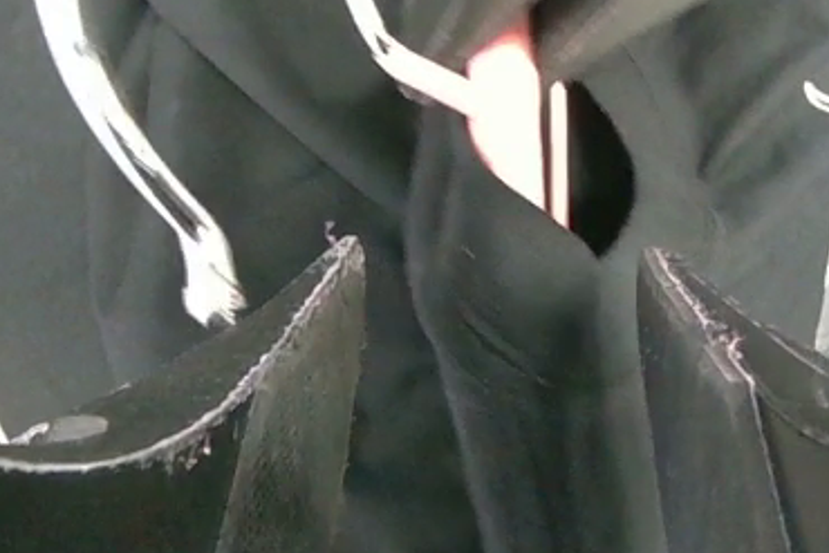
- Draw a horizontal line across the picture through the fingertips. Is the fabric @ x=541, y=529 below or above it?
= below
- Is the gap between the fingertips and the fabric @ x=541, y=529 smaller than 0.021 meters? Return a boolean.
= false
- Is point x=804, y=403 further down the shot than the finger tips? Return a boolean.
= true
